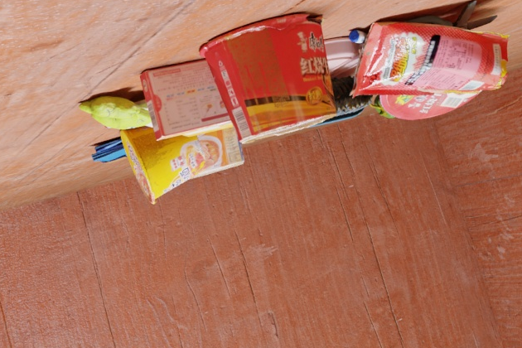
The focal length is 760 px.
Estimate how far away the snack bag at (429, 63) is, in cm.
102.1
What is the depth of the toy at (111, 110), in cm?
94.6
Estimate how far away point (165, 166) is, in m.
1.258
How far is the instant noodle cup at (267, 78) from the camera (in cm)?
80.8
